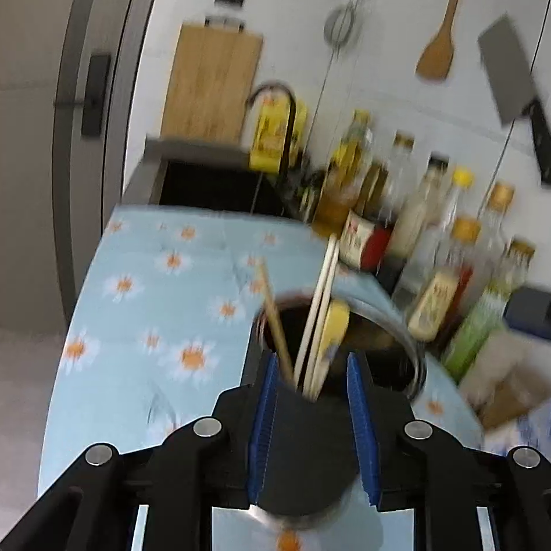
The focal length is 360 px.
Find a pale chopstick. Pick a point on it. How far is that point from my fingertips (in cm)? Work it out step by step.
Where the fingertips would meet: pixel (314, 366), depth ≈ 13.1 cm
Pale chopstick: pixel (334, 244), depth ≈ 24.3 cm
Ahead = object depth - fingertip depth = 24.3 - 13.1 = 11.2 cm
Right of the fingertips ≈ 1.3 cm
Down from the fingertips ≈ -5.4 cm
Straight-line distance = √(ahead² + right² + down²) = √(11.2² + 1.3² + (-5.4)²) = 12.5 cm
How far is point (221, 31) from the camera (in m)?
0.865
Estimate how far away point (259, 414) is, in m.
0.088
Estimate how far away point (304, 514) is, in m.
0.231
